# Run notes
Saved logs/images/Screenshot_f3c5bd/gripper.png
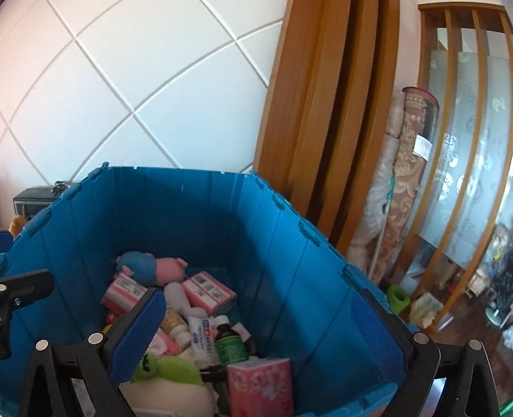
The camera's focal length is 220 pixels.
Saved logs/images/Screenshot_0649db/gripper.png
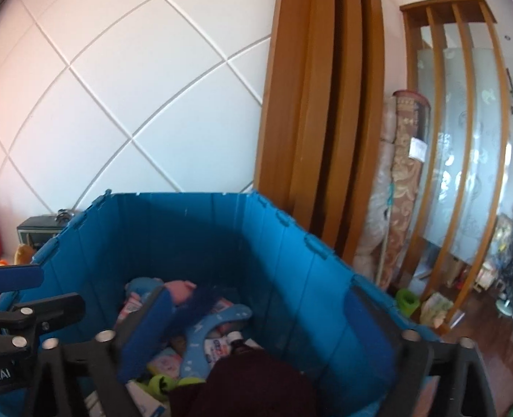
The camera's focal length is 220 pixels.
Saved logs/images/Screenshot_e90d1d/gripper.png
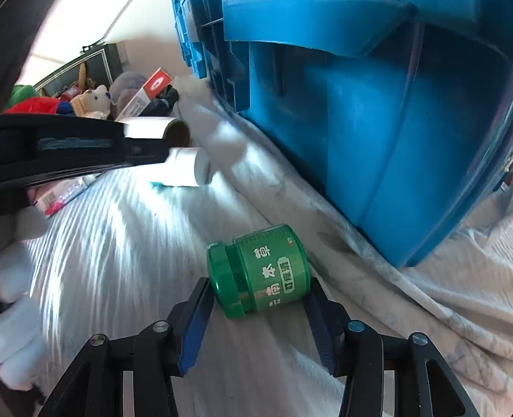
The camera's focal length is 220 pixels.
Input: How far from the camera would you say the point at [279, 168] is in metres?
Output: About 0.176 m
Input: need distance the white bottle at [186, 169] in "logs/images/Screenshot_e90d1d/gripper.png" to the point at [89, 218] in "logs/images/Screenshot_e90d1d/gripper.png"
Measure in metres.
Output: About 0.113 m
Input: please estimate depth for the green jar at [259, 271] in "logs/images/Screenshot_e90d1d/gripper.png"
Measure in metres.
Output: About 0.095 m
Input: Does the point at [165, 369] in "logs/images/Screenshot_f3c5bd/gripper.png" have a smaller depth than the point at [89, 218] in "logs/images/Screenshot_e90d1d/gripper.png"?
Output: No
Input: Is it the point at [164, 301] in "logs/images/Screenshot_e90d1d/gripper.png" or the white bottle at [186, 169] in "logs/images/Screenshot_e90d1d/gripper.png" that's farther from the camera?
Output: The white bottle at [186, 169] in "logs/images/Screenshot_e90d1d/gripper.png"
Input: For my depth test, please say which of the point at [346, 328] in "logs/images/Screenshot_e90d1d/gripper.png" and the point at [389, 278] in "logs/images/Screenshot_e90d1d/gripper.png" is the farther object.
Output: The point at [389, 278] in "logs/images/Screenshot_e90d1d/gripper.png"
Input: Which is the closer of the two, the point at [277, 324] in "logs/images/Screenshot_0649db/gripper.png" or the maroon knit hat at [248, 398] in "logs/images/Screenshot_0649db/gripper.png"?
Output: The maroon knit hat at [248, 398] in "logs/images/Screenshot_0649db/gripper.png"
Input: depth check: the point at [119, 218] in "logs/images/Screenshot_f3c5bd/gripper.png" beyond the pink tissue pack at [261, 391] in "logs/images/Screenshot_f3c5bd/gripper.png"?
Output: Yes
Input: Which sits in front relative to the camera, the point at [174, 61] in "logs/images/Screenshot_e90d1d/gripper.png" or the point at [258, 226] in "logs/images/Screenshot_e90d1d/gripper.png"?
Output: The point at [258, 226] in "logs/images/Screenshot_e90d1d/gripper.png"
